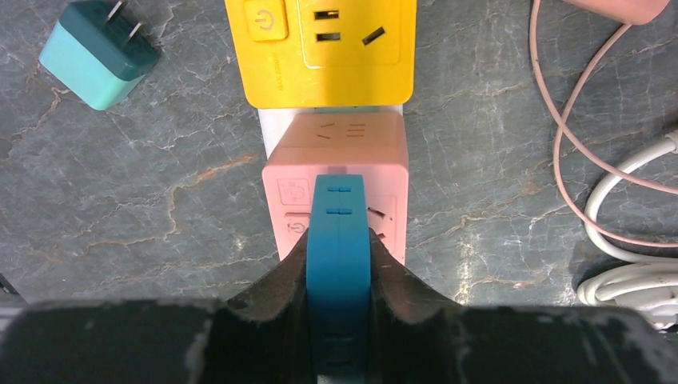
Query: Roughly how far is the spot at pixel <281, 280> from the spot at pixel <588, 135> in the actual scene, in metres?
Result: Just about 0.21 metres.
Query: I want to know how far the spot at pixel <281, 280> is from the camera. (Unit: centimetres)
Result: It's 9 centimetres away.
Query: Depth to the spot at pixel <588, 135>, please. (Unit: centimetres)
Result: Depth: 21 centimetres.
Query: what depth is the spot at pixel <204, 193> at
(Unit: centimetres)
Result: 26 centimetres or so.
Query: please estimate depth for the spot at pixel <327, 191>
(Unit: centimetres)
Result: I'd estimate 12 centimetres.
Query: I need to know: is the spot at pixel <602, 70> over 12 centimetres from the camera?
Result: yes
